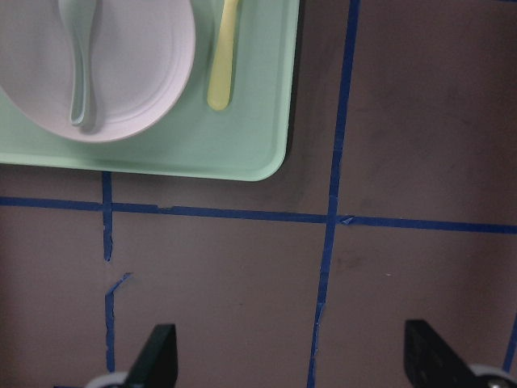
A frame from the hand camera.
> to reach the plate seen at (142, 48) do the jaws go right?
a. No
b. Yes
a.
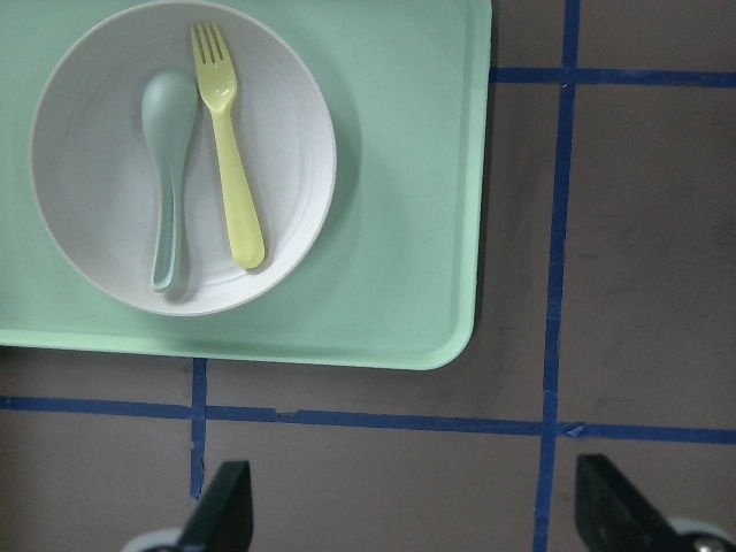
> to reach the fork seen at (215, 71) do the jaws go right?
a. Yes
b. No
b.
